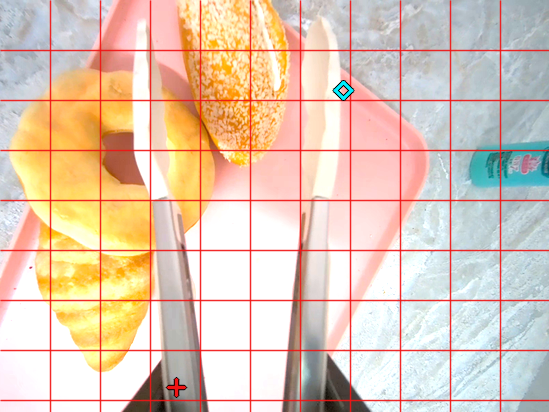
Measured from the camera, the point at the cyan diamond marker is twenty centimetres away.
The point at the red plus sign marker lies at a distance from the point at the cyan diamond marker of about twenty-two centimetres.
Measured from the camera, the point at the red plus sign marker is six centimetres away.
